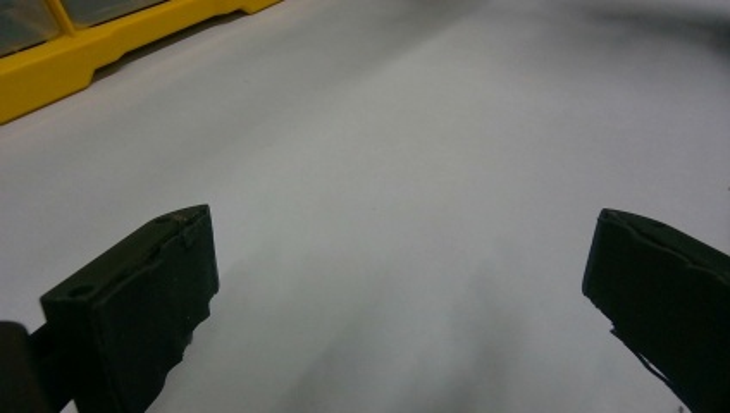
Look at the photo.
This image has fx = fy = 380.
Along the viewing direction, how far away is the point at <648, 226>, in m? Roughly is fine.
Approx. 0.07 meters

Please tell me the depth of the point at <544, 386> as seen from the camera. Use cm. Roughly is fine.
Approx. 13 centimeters

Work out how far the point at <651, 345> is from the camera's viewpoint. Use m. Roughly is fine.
Approx. 0.07 meters

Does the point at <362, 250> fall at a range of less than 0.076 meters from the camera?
No

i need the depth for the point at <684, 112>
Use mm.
Approx. 250 millimeters

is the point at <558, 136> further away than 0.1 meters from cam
Yes

